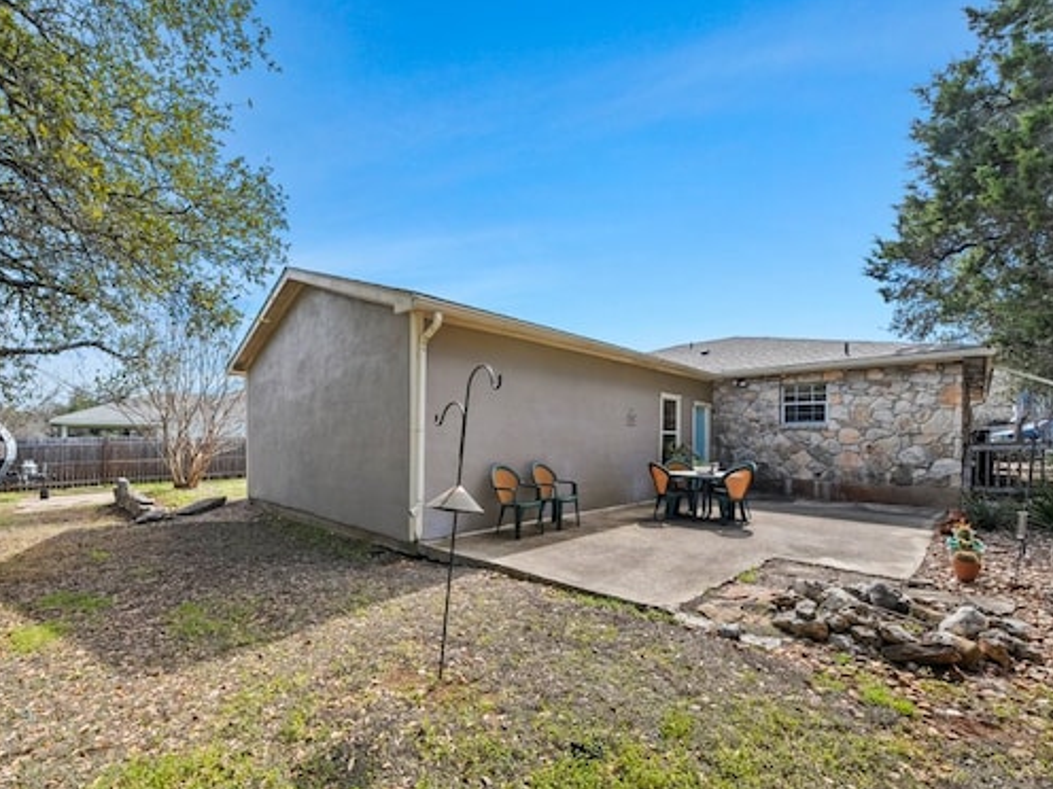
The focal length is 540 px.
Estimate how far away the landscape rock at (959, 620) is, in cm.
360.4
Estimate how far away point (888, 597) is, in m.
4.12
